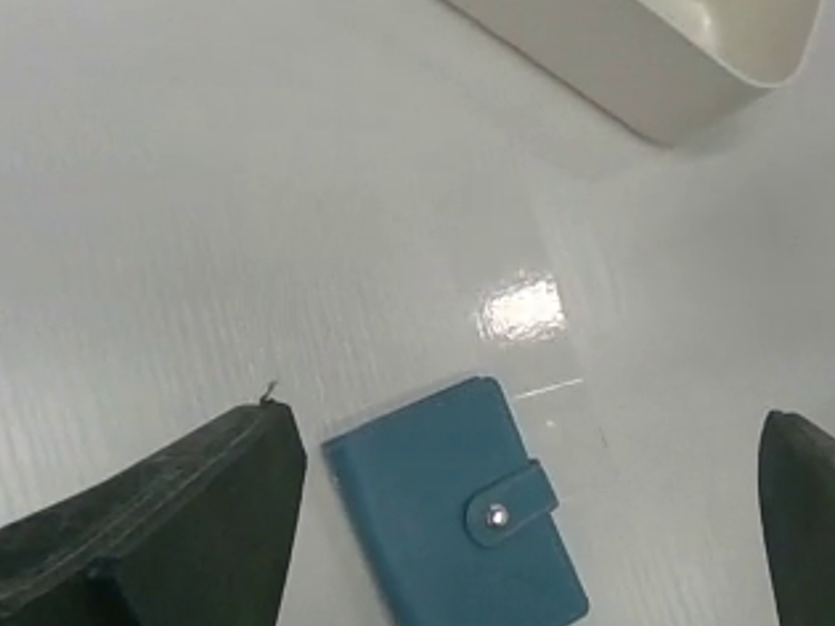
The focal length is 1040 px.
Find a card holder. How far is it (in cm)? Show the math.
Pixel: (449, 500)
Opposite edges: (372, 572), (552, 494)
Span in the image = √((552 − 372)² + (572 − 494)²) = 196 px
Actual span ≈ 7.8 cm
Distance from the camera = focal length × actual span / span in the image = 1040 × 7.8 / 196 = 41.4 cm
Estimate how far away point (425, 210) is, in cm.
45.1
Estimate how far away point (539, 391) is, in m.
0.455
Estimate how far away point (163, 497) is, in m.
0.104
